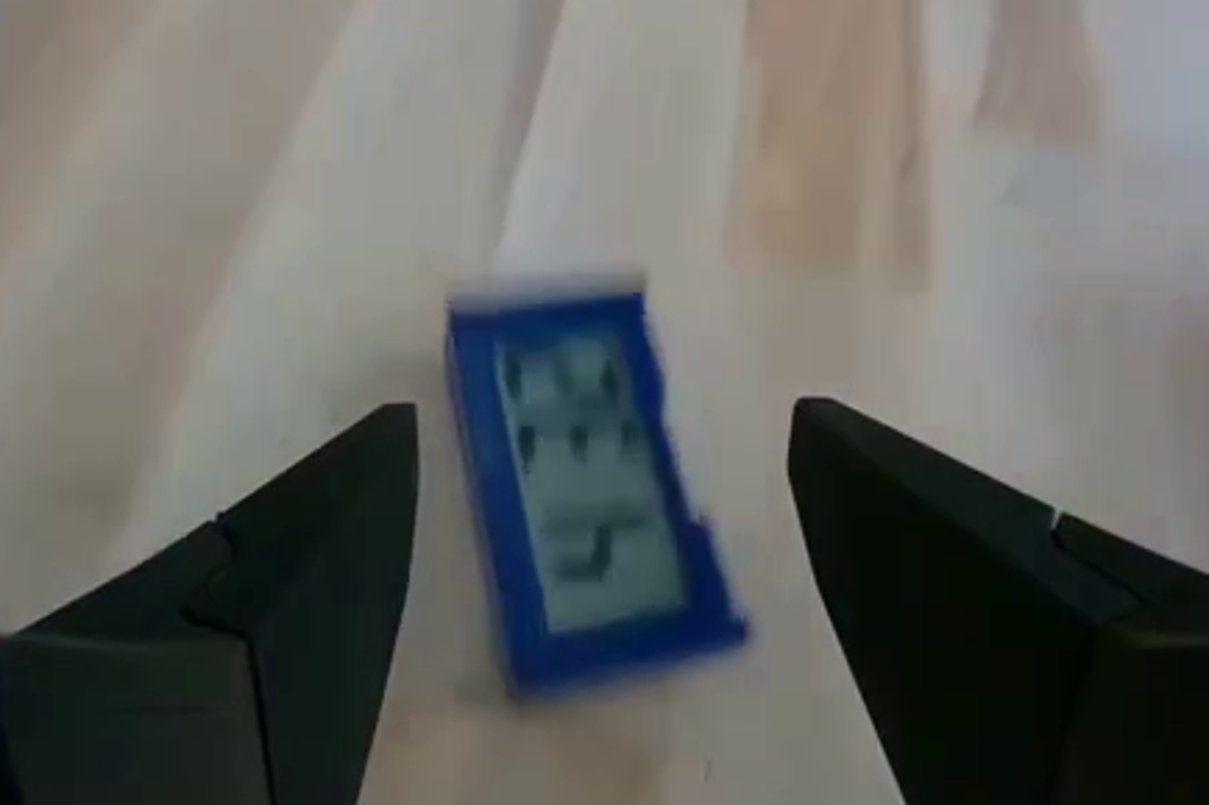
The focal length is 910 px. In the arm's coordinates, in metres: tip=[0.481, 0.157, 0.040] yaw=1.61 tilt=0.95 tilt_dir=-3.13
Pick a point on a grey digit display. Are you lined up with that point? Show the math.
Grey digit display: pixel (583, 458)
Going straight down, the gripper lands at: (600, 552)
Gap right in the image ≈ -0.002 m
Gap up in the image ≈ 0.015 m
Image right, in the arm's axes = (cos(yaw), sin(yaw)) = (cos(1.61), sin(1.61)) = (-0.039, 0.999)
Image up, in the arm's axes = (-sin(yaw), cos(yaw)) = (-0.999, -0.039)
Move = gap right · image right + gap up · image up = -0.002 · (-0.039, 0.999) + 0.015 · (-0.999, -0.039) = (-0.015, -0.003) m
New position = tip + move = (0.481, 0.157) + (-0.015, -0.003) = (0.466, 0.154) m
Distance to move = √((-0.015)² + (-0.003)²) = 0.015 m
Lined up (within 0.02 m)? 0.015 < 0.02, so yes
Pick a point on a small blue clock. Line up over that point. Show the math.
Small blue clock: pixel (608, 586)
Going straight down, the gripper lands at: (600, 552)
Gap right in the image ≈ 0.001 m
Gap up in the image ≈ -0.005 m
Image right, in the arm's axes = (cos(yaw), sin(yaw)) = (cos(1.61), sin(1.61)) = (-0.039, 0.999)
Image up, in the arm's axes = (-sin(yaw), cos(yaw)) = (-0.999, -0.039)
Move = gap right · image right + gap up · image up = 0.001 · (-0.039, 0.999) + (-0.005) · (-0.999, -0.039) = (0.005, 0.001) m
New position = tip + move = (0.481, 0.157) + (0.005, 0.001) = (0.486, 0.158) m
Distance to move = √(0.005² + 0.001²) = 0.005 m
Lined up before the move (within 0.02 m)? 0.005 < 0.02, so yes
